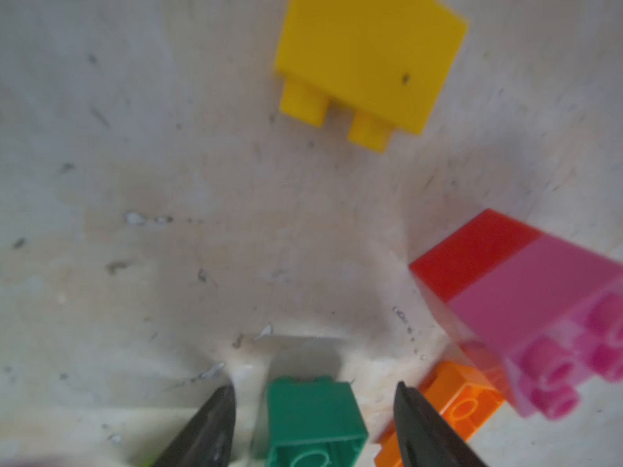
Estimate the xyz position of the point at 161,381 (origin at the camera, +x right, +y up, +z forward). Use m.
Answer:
(-0.046, -0.043, 0.079)

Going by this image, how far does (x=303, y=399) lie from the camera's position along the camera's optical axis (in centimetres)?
8.5

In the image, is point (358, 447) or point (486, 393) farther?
point (486, 393)

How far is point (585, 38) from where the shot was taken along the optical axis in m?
0.069

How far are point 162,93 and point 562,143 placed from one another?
10.7 centimetres

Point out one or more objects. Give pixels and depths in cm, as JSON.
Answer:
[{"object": "dark green brick", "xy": [314, 420], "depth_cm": 8.0}]

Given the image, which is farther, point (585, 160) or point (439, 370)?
point (439, 370)

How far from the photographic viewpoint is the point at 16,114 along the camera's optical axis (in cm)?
4.9

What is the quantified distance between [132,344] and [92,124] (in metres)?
0.053

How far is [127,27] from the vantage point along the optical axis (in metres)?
0.048

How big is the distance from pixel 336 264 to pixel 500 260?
43mm

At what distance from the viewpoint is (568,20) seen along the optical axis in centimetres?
6.6

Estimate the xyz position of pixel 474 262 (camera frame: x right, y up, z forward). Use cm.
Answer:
(4.5, -0.8, 7.3)

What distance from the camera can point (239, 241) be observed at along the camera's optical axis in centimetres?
6.8

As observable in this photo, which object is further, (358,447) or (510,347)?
(358,447)

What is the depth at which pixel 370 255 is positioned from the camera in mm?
79

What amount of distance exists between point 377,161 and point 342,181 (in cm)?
1.0

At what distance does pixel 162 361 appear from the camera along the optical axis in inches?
2.98
